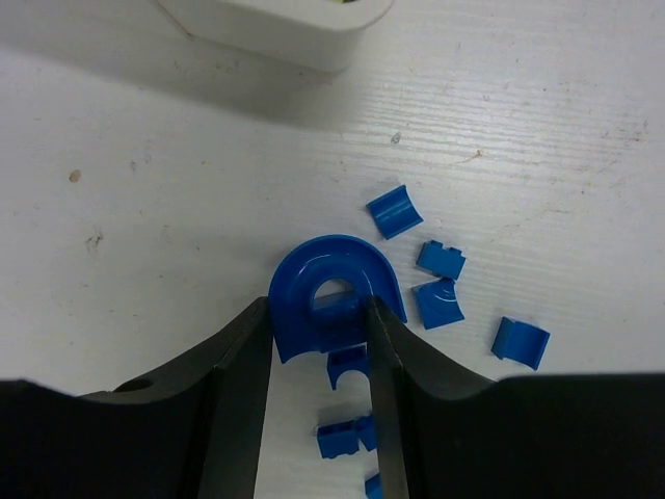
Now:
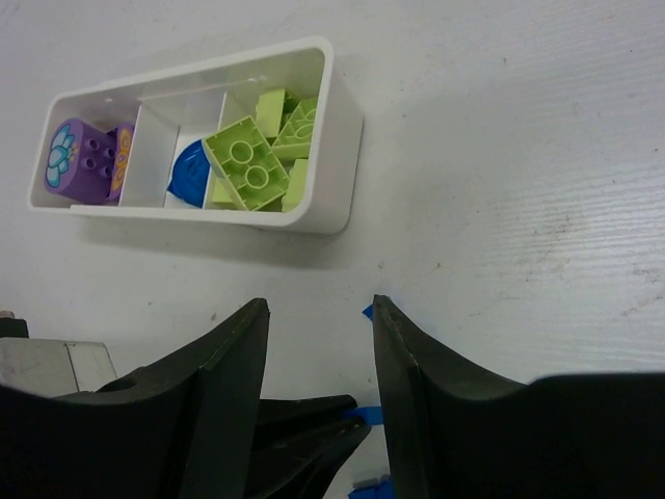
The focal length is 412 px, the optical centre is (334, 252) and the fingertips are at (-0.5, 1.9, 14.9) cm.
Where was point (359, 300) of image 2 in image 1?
[354, 185]
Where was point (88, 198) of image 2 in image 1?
out of view
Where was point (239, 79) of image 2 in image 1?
out of view
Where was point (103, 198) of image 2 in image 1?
out of view
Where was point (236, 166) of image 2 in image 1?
out of view
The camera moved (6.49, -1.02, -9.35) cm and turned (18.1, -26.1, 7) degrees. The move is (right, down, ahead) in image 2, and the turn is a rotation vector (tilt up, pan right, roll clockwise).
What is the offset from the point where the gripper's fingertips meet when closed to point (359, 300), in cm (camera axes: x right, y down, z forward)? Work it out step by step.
Same point in image 1: (354, 185)
Lens distortion: small
With the camera's turn undone = (354, 185) rotated by (-18.1, 26.1, -7) degrees = (561, 303)
Shift in x = 561 − 359 = 202 px
Pixels from centre = 561 − 334 = 227 px
Depth = (focal length × move right − pixels from centre × move ahead) ÷ shift = (412 × 6.49 − 227 × (-9.35)) ÷ 202 = (2673.88 − (-2122.45)) ÷ 202 = 4796.33 ÷ 202 = 23.7 cm
Right of the camera = (x − centre x) × depth ÷ focal length = (359 − 334) × 23.7 ÷ 412 = 1.4 cm
Down from the camera = (y − centre y) × depth ÷ focal length = (300 − 252) × 23.7 ÷ 412 = 2.8 cm
From the fingertips = (right, down, depth) − fingertips = (1.4, 2.8, 23.7) − (-0.5, 1.9, 14.9) = (1.9, 0.9, 8.8) cm
Would closing now pinch that exact spot? no
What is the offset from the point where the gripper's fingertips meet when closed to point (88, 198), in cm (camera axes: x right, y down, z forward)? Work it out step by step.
Same point in image 1: out of view, so can't triangulate
Depth ≈ 32.1 cm
Right of the camera ≈ -19.4 cm
Down from the camera ≈ -4.3 cm
From the fingertips = (right, down, depth) − fingertips = (-19.4, -4.3, 32.1) − (-0.5, 1.9, 14.9) = (-18.9, -6.2, 17.2) cm
Would closing now pinch that exact spot? no
